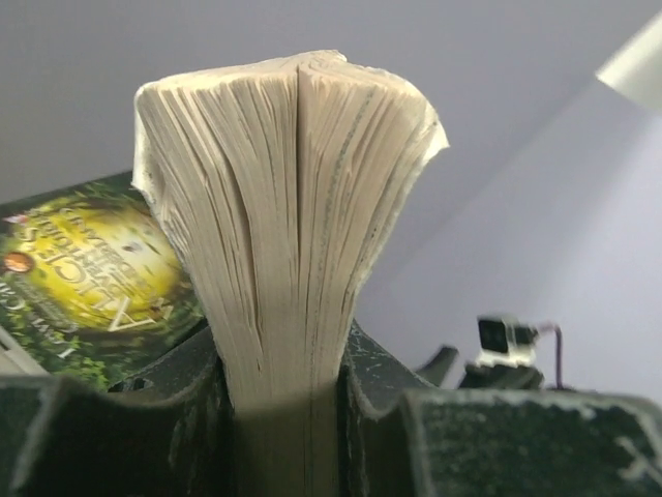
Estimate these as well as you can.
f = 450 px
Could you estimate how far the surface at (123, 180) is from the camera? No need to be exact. 16in.
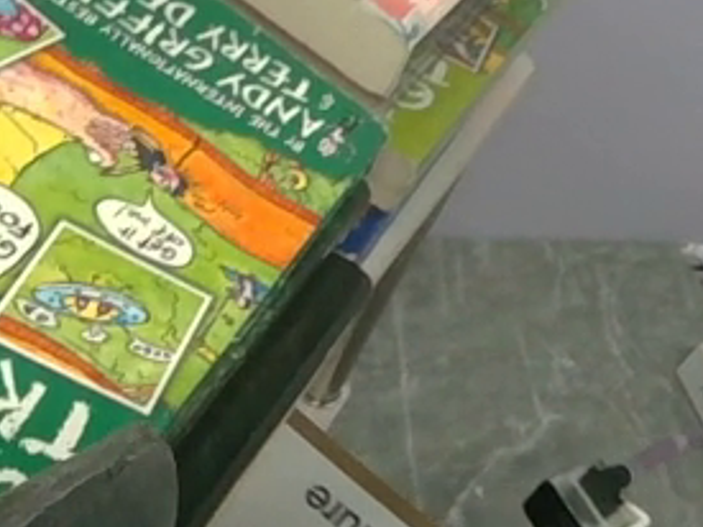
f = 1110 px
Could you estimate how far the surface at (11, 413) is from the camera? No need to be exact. 9in.
